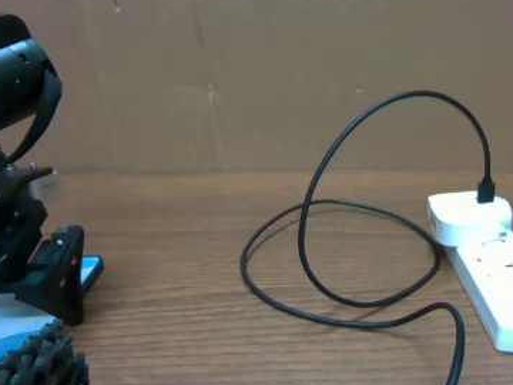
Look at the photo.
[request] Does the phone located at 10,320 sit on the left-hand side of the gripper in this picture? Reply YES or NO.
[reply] YES.
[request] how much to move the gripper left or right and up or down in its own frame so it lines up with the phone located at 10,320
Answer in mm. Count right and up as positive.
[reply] -248, -177
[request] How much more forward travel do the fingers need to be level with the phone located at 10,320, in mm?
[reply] 218
